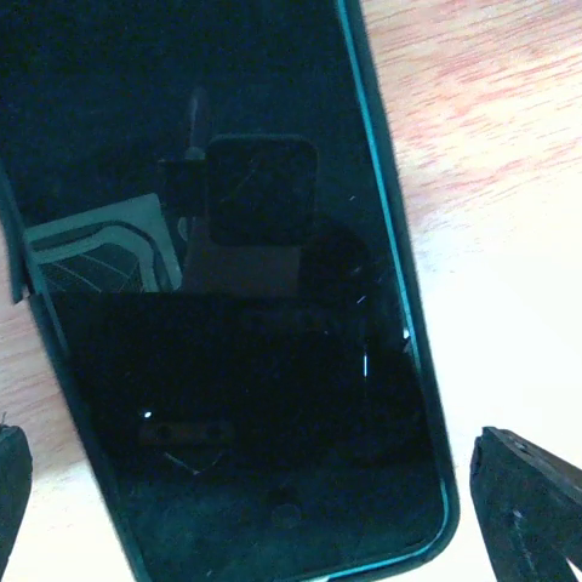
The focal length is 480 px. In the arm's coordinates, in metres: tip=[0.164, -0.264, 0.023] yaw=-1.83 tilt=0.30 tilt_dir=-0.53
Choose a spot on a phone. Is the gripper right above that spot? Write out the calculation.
Phone: at (184, 157)
Spot straight below the gripper: (247, 439)
Gap right in the picture ~ -0.012 m
Gap up in the picture ~ 0.059 m
Picture right, in the arm's axes = (cos(yaw), sin(yaw)) = (cos(-1.83), sin(-1.83)) = (-0.256, -0.967)
Picture up, in the arm's axes = (-sin(yaw), cos(yaw)) = (0.967, -0.256)
Move = gap right * picture right + gap up * picture up = -0.012 * (-0.256, -0.967) + 0.059 * (0.967, -0.256) = (0.060, -0.003) m
Goal = tip + move = (0.164, -0.264) + (0.060, -0.003) = (0.224, -0.267) m
Length of the move = sqrt(0.060**2 + (-0.003)**2) = 0.060 m
Lined up (within 0.02 m)? 0.060 >= 0.02, so no
